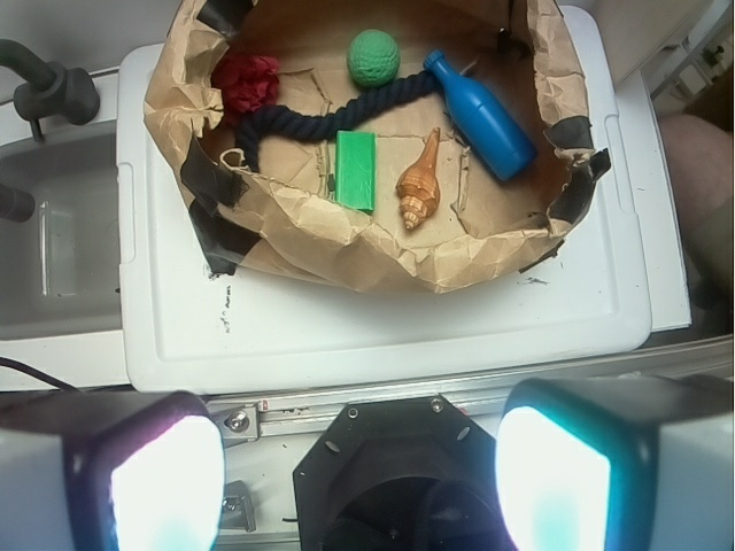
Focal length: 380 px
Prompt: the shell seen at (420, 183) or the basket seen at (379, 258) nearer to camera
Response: The basket.

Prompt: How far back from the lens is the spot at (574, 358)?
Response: ~287 millimeters.

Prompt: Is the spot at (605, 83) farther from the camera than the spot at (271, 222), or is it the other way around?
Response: The spot at (605, 83).

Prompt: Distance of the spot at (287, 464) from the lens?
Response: ~282 millimeters.

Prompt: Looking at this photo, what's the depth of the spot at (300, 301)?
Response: ~292 millimeters.

